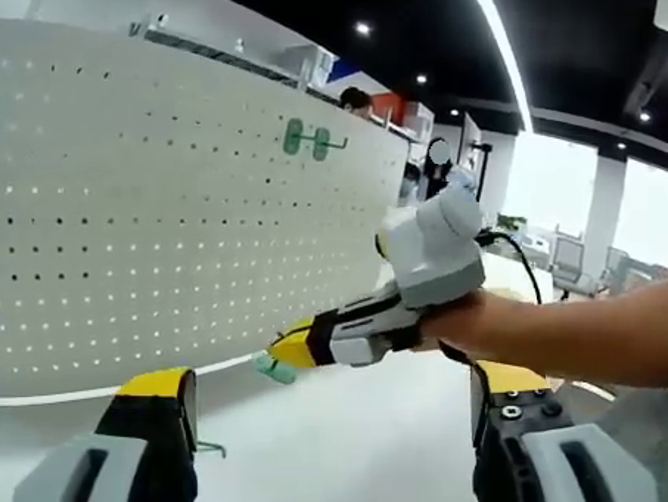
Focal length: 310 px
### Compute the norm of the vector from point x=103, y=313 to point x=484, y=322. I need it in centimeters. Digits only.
33.7

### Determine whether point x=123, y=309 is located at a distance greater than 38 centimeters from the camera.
no

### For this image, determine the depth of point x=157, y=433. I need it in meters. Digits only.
0.066

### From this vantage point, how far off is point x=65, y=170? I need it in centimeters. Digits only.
18.4

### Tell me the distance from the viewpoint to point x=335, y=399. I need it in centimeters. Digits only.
38.7

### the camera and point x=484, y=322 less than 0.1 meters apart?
no

